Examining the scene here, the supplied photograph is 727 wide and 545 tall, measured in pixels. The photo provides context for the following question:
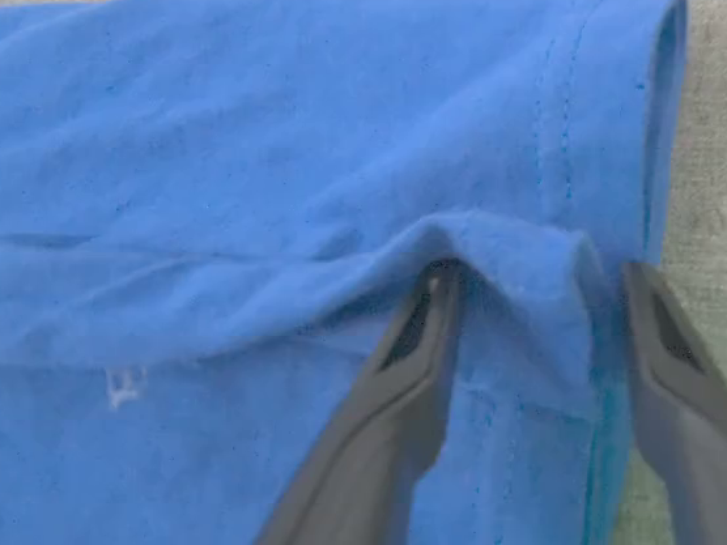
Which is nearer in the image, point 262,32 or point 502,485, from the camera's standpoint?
point 502,485

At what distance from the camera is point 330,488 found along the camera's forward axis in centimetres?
7.7

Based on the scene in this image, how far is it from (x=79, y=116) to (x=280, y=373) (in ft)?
0.282

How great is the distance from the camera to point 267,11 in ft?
0.498

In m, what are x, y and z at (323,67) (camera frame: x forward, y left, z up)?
(0.142, 0.009, 0.044)

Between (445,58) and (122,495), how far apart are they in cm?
10.8

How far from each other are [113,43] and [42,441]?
91 mm

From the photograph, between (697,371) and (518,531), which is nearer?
(697,371)

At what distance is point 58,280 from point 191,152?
0.039 meters

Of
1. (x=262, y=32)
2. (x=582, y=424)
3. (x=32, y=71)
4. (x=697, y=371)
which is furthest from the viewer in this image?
(x=32, y=71)

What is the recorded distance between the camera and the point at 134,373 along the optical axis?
153mm

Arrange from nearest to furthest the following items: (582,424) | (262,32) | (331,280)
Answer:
1. (582,424)
2. (331,280)
3. (262,32)

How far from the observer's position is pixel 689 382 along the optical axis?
0.075 m

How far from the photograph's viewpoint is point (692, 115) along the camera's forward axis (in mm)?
108

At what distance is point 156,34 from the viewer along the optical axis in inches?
6.53

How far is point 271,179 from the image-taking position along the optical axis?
0.476 ft

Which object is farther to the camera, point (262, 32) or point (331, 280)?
point (262, 32)

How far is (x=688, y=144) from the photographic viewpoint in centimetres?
10.7

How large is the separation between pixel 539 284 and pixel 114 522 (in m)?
0.101

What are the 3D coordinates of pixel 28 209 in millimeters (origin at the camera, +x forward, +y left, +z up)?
(176, 77, 16)

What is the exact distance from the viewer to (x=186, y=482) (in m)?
0.142

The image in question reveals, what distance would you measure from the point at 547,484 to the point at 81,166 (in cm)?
12.8

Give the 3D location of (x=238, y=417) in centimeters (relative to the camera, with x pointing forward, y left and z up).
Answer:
(14.0, 2.3, -2.8)
